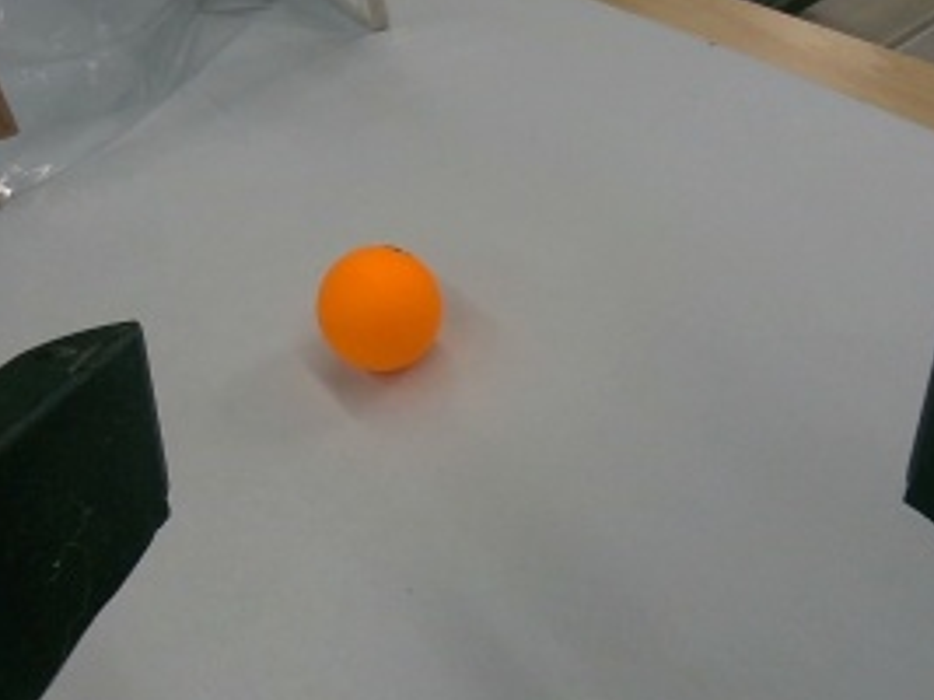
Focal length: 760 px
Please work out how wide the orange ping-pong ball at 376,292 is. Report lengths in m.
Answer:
0.039 m
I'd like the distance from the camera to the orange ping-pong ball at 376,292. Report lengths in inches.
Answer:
9.1 in
